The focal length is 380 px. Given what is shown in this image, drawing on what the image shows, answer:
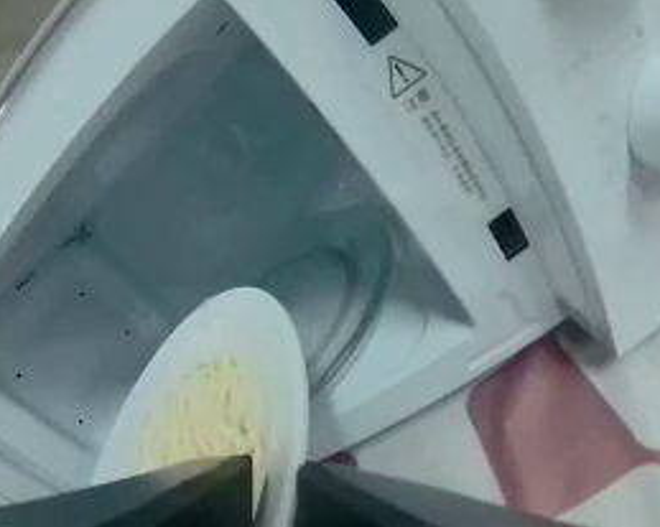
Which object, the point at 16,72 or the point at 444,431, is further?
the point at 444,431

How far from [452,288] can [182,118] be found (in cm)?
30.2

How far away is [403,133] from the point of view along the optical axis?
12.7cm

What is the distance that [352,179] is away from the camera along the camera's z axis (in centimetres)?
39.3

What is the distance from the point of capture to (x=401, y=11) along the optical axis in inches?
4.06

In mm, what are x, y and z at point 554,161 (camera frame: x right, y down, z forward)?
(66, -29, 103)

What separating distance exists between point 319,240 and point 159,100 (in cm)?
19.2

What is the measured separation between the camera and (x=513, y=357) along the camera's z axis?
0.200 meters

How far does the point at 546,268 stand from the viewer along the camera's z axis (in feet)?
0.517

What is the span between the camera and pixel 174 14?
0.099 metres

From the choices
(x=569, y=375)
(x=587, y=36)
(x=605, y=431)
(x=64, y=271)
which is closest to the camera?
(x=587, y=36)

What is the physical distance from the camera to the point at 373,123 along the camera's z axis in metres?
0.124

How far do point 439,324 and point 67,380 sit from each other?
0.979 feet

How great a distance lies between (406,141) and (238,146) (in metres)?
0.275

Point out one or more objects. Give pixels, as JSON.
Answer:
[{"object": "plate", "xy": [205, 400]}]

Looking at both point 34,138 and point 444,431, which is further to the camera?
point 444,431

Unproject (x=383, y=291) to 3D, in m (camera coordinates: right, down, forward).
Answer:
(0.034, 0.017, 0.239)

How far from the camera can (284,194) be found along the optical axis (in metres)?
0.398
